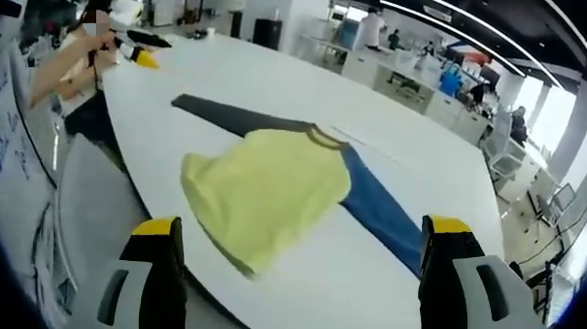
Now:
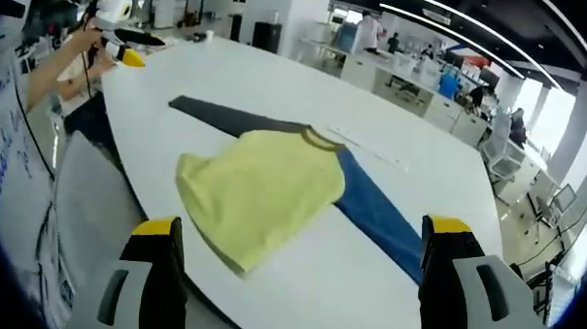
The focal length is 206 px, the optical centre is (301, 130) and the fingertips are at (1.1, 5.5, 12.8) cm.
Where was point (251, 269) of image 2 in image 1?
[260, 270]
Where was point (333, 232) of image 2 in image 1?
[341, 232]
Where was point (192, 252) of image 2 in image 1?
[201, 255]
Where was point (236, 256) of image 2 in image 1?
[245, 258]
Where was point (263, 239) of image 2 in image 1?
[272, 240]
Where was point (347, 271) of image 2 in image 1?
[355, 270]
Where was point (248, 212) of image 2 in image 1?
[255, 212]
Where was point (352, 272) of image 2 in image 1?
[360, 271]
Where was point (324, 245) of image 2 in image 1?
[332, 245]
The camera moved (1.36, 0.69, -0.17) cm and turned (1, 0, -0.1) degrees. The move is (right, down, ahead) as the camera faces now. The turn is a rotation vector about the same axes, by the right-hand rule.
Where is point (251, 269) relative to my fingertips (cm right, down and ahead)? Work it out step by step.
Same point in image 1: (260, 270)
Lens distortion: too large to triangulate
Estimated depth ≈ 25.8 cm
Right of the camera ≈ -7.7 cm
Down from the camera ≈ 21.5 cm
From the fingertips = (right, down, depth) - fingertips = (-7.7, 21.5, 25.8) - (1.1, 5.5, 12.8) = (-8.8, 16.0, 13.0) cm
Would closing now pinch that exact spot? no
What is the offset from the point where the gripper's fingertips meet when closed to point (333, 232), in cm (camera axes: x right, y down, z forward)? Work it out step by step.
Same point in image 1: (341, 232)
Lens distortion: small
Without the rotation = (341, 232) rotated by (-1, 0, 0.1) degrees = (341, 237)
Shift in x = 341 - 333 = 8 px, too small to triangulate
Estimated depth ≈ 35.2 cm
Right of the camera ≈ 6.2 cm
Down from the camera ≈ 19.4 cm
From the fingertips = (right, down, depth) - fingertips = (6.2, 19.4, 35.2) - (1.1, 5.5, 12.8) = (5.1, 13.9, 22.4) cm
Would closing now pinch that exact spot? no
